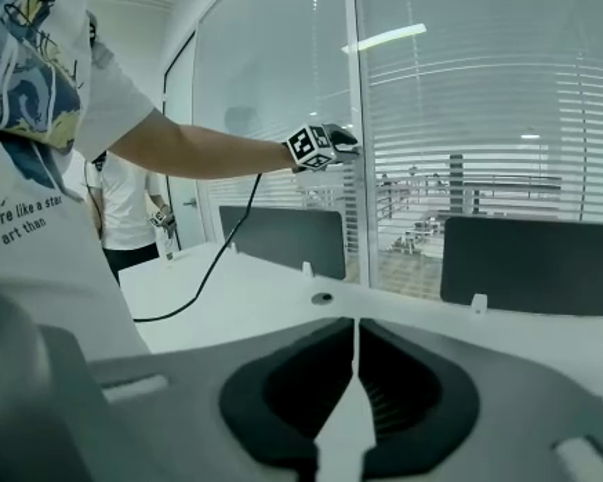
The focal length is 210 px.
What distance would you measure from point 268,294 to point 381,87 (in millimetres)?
725

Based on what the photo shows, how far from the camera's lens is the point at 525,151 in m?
0.263

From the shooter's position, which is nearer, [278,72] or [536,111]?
[536,111]

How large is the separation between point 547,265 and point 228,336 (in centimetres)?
79.4

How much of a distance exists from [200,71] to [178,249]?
172.2 cm

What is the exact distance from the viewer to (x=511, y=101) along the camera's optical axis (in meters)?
0.248

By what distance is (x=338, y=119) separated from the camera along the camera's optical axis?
568mm

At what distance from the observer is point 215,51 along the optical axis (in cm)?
97.4

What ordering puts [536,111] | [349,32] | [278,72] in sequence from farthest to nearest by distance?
[278,72] > [349,32] > [536,111]

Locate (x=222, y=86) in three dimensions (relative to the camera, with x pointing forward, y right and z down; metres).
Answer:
(0.968, -0.474, -0.809)

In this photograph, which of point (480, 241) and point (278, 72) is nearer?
point (480, 241)

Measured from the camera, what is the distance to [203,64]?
1095 mm

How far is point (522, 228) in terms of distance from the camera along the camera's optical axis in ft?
0.960

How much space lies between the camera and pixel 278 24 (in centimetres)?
62.4

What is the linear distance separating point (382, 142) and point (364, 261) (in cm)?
36.5

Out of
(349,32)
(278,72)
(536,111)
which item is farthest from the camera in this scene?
(278,72)

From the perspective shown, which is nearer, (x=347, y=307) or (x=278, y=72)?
(x=347, y=307)

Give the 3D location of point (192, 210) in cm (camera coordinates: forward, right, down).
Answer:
(166.4, -88.6, -22.3)

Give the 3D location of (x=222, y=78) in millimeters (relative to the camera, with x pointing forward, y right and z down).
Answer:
(957, -484, -860)

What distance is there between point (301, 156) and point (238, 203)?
0.727 m

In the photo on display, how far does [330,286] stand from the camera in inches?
27.17

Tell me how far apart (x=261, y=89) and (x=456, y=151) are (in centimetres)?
80.2

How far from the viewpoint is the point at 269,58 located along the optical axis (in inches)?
27.45
